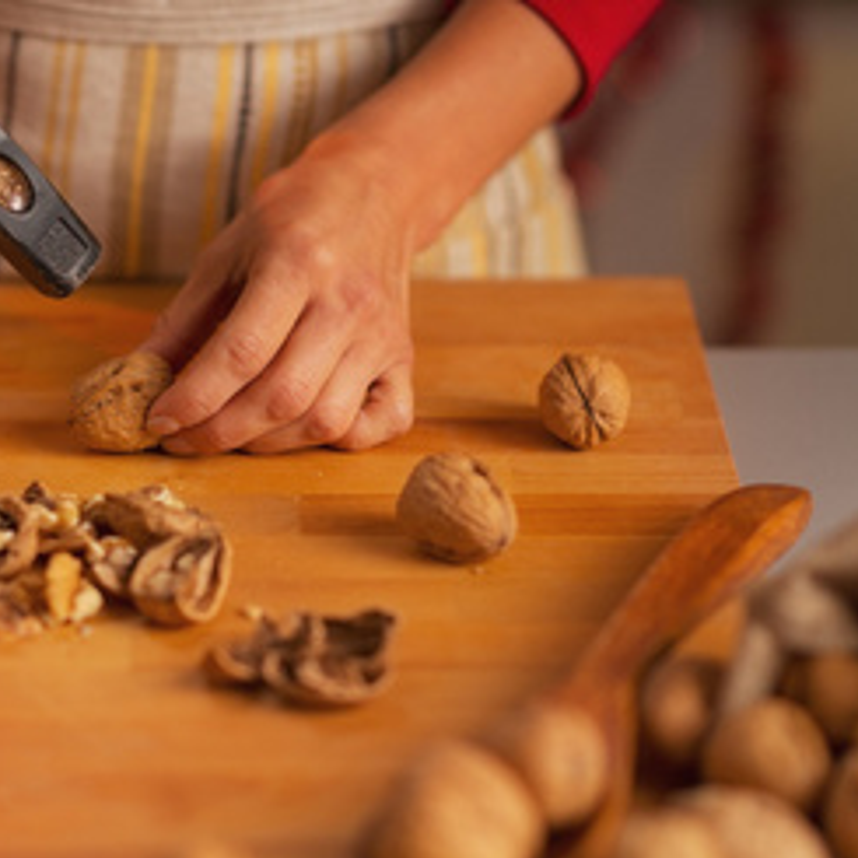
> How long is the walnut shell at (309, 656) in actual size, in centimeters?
about 5.9 cm
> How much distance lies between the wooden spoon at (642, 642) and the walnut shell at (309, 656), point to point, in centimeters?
about 10.6 cm
